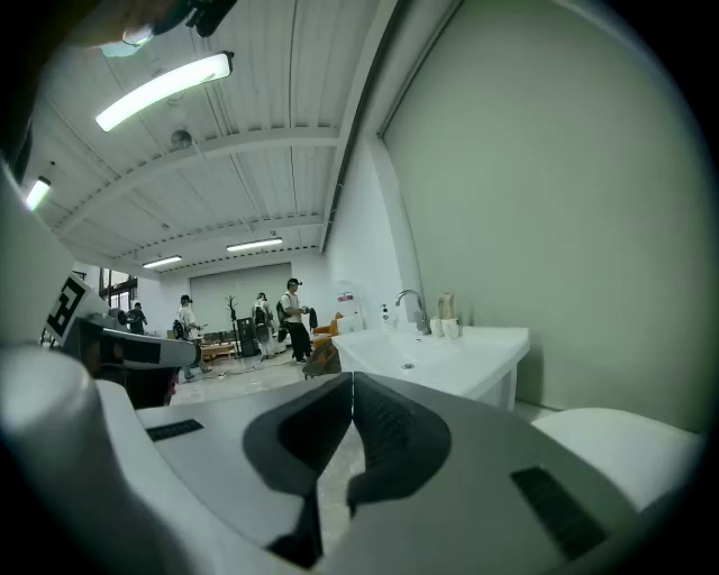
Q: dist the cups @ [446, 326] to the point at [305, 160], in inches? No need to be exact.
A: 95 in.
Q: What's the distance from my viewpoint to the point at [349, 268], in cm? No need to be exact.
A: 247 cm.
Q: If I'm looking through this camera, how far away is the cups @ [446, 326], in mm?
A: 709 mm.
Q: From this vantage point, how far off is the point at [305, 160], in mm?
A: 1837 mm.
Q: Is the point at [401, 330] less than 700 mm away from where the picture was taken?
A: No.
